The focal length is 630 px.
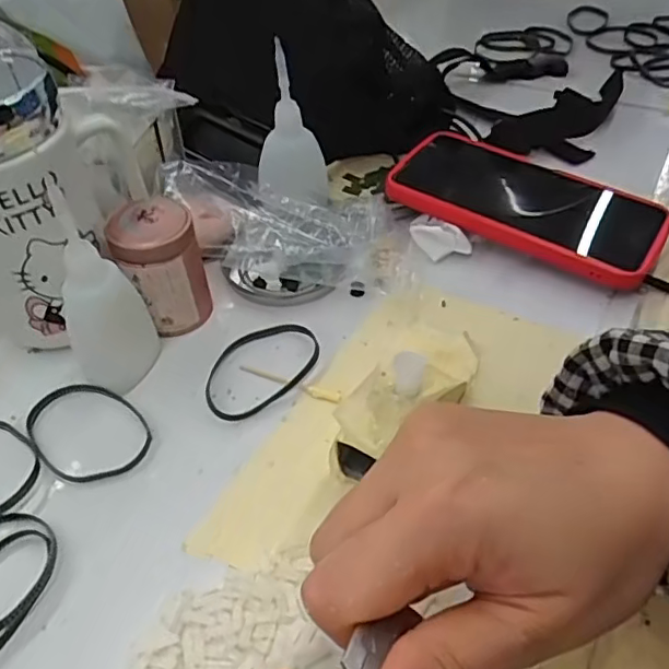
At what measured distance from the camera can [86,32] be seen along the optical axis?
17.84 inches

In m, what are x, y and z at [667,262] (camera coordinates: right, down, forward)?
(0.199, -0.043, 0.375)

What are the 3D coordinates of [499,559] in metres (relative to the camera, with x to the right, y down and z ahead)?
(0.043, 0.058, 0.163)

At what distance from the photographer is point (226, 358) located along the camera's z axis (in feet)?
1.126

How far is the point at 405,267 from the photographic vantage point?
1.241 feet

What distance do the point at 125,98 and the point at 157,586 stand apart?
0.959 feet

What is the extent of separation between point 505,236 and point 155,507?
0.247 meters

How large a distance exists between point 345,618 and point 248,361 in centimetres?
19.4

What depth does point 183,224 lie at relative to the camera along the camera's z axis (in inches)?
12.90

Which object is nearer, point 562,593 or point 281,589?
point 562,593

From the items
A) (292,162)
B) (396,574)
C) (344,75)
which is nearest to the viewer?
(396,574)

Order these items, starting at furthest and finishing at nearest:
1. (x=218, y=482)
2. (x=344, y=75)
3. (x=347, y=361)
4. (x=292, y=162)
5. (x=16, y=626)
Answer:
1. (x=344, y=75)
2. (x=292, y=162)
3. (x=347, y=361)
4. (x=218, y=482)
5. (x=16, y=626)

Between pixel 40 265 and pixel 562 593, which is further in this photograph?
pixel 40 265

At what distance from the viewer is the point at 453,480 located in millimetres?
169

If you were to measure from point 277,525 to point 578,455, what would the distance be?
139 mm

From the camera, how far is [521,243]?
37.3 centimetres

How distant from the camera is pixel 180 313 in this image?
1.144ft

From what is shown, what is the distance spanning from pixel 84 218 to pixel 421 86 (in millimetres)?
271

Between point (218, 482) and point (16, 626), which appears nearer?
point (16, 626)

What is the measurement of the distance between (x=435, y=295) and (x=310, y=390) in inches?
3.84

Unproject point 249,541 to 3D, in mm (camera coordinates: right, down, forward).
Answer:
(-36, 88, 268)

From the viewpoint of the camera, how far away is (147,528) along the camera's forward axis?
0.275 m

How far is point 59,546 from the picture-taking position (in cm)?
27.0
